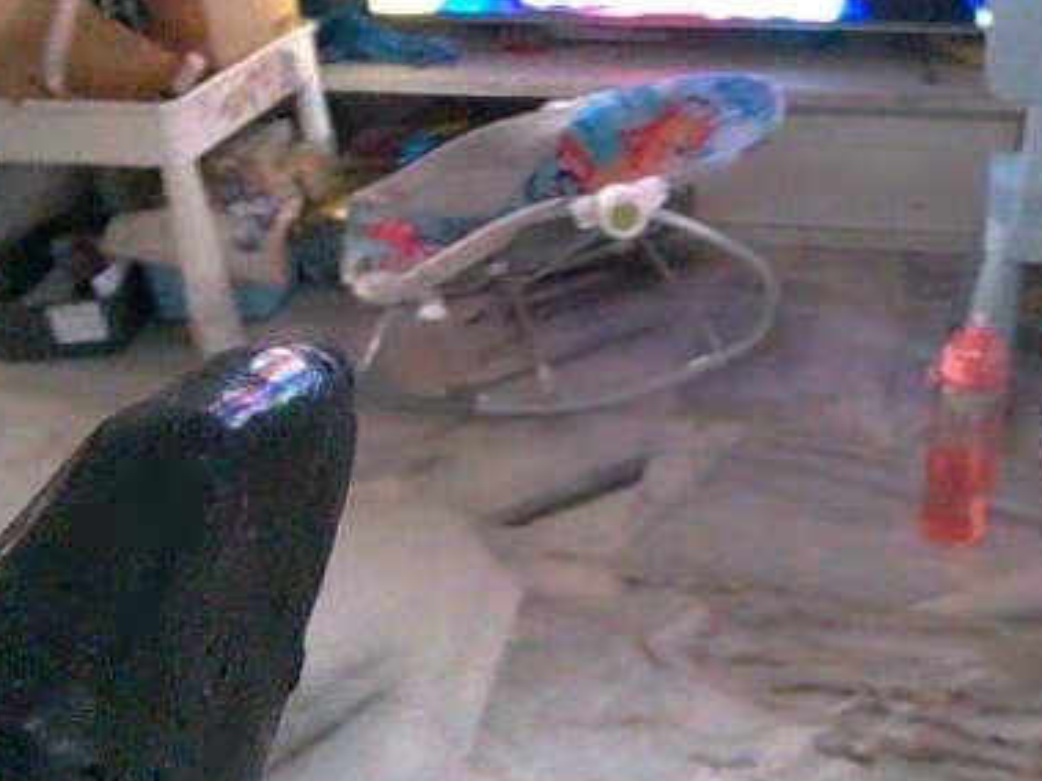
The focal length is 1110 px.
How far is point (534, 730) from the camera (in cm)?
108.7
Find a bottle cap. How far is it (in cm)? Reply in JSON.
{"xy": [977, 356], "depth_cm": 118.4}
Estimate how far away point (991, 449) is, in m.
1.25
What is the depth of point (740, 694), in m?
1.12
